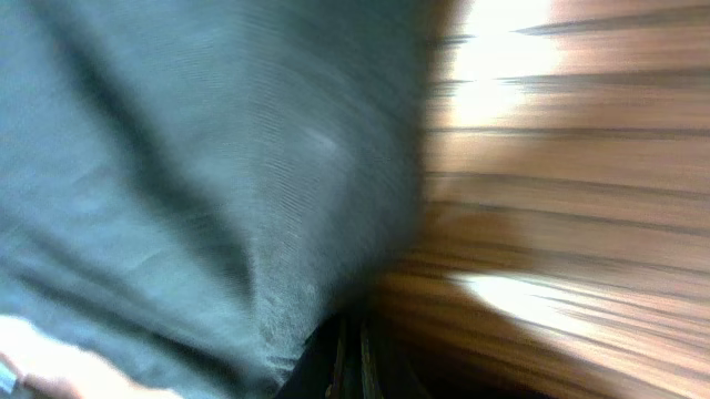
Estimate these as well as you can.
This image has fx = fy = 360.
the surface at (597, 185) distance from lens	6.7 cm
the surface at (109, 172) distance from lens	13.2 cm
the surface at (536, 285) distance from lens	8.3 cm
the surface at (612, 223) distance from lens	6.9 cm
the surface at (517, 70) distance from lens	6.4 cm
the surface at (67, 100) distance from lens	12.3 cm
